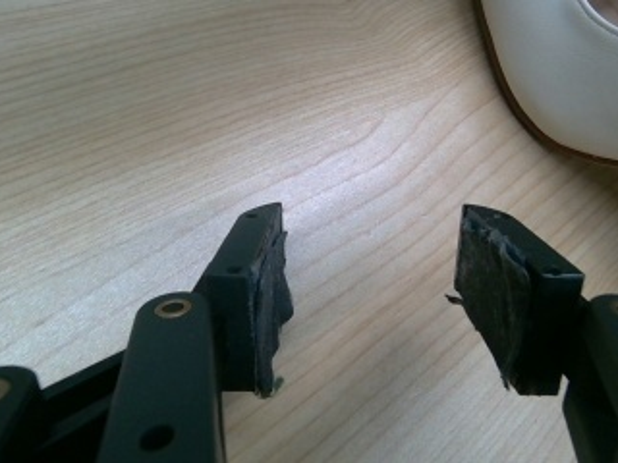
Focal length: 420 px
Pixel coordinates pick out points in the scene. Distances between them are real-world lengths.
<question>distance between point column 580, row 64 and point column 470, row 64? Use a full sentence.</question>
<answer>Measured in 3D, the distance from point column 580, row 64 to point column 470, row 64 is 4.1 centimetres.</answer>
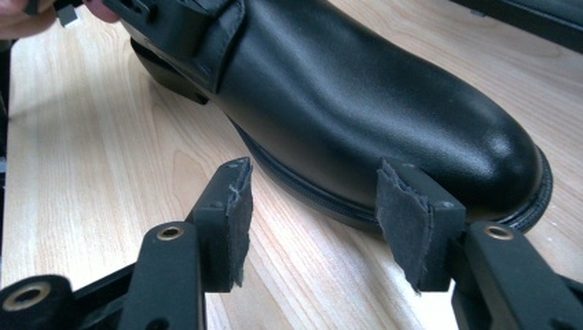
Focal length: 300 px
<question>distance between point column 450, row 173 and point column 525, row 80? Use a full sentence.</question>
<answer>Measured in 3D, the distance from point column 450, row 173 to point column 525, row 80 is 13.4 centimetres.</answer>
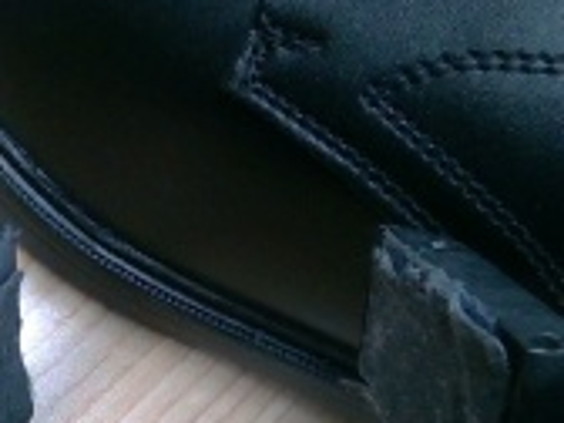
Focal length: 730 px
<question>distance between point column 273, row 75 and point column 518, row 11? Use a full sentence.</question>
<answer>Measured in 3D, the distance from point column 273, row 75 to point column 518, row 11 is 3.3 centimetres.</answer>
